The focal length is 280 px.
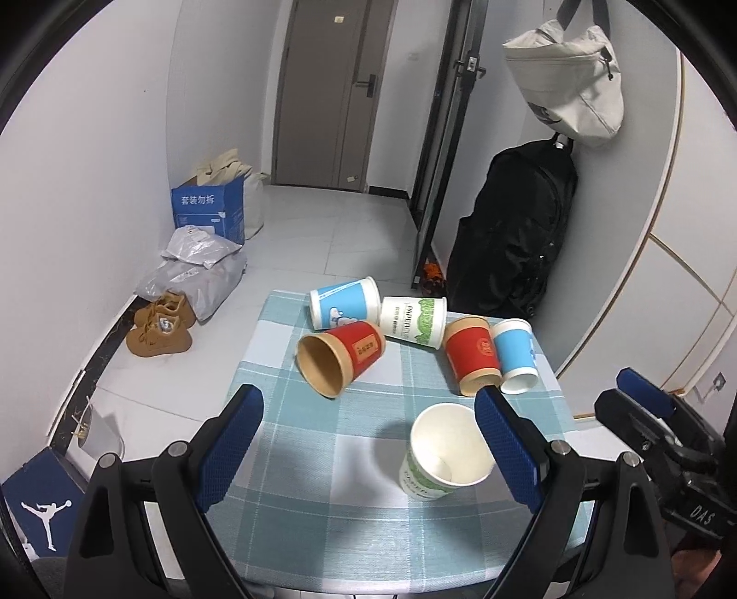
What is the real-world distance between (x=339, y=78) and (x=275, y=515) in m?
2.533

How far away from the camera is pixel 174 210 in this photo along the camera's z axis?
0.972 meters

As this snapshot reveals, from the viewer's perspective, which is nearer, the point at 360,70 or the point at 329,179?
the point at 360,70

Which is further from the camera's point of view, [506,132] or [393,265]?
[393,265]

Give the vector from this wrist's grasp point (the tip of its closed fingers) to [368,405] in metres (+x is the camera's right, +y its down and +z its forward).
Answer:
(0.002, 0.063, 0.163)

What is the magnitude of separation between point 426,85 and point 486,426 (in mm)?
2487

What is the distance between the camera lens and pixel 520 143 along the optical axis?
62.8 cm

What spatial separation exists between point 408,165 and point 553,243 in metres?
2.047

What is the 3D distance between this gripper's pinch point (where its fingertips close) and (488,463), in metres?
0.129

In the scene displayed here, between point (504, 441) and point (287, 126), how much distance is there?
2.551 meters

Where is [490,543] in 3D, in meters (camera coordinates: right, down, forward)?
(0.112, 0.209, 0.176)

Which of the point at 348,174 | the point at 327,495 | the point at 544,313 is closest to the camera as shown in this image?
the point at 327,495

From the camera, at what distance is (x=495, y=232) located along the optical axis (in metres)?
0.518

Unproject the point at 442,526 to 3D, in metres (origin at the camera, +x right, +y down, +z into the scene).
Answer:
(0.067, 0.188, 0.193)

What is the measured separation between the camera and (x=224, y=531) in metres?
0.159

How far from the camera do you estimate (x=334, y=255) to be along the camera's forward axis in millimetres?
1381

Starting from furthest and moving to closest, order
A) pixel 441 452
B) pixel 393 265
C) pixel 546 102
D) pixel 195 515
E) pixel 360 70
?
pixel 360 70 → pixel 393 265 → pixel 546 102 → pixel 441 452 → pixel 195 515

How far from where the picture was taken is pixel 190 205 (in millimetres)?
975

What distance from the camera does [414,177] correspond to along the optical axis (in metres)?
2.199

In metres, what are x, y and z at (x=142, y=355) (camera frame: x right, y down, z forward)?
(-0.740, 0.136, 0.709)

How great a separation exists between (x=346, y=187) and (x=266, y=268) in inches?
56.73

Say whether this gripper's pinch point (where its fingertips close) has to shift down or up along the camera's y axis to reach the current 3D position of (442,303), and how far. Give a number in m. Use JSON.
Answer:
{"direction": "up", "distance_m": 0.047}

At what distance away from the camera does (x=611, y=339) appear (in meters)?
0.425

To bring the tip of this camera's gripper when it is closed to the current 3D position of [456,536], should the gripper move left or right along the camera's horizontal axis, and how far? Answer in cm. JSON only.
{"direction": "right", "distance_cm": 7.9}

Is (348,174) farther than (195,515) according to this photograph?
Yes

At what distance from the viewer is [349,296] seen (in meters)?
0.345

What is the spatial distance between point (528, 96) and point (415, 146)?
1.977 metres
